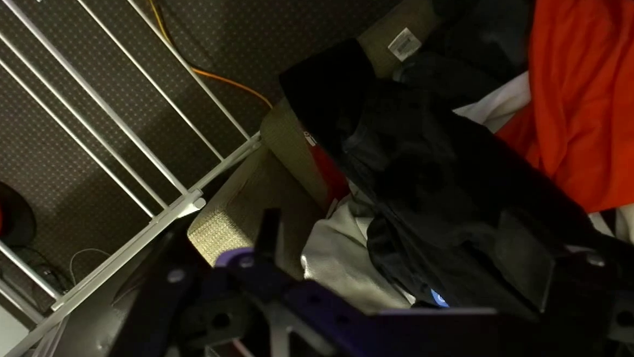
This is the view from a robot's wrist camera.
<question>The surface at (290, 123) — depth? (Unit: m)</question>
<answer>Maybe 0.762 meters.</answer>
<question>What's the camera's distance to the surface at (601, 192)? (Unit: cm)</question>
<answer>42.0 centimeters or so.</answer>
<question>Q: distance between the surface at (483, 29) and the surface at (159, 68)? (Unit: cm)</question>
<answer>roughly 98.6 centimeters</answer>
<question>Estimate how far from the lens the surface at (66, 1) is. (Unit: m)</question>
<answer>The camera is 1.188 meters from the surface at (66, 1).</answer>
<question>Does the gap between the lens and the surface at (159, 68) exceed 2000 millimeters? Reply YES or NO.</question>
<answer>NO.</answer>
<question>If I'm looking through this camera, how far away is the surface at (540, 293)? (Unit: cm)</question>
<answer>12.9 centimeters.</answer>
